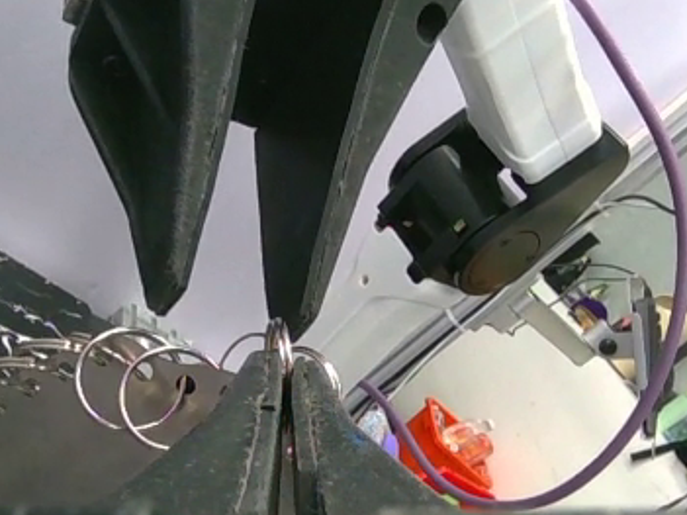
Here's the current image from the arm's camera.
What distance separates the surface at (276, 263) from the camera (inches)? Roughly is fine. about 7 inches
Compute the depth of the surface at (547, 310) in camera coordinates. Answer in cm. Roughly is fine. about 97 centimeters
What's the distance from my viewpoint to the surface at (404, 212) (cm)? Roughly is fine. about 50 centimeters
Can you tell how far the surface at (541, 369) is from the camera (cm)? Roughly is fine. about 306 centimeters
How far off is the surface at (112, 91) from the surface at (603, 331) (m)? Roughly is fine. about 0.97 meters
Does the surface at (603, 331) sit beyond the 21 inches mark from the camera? yep
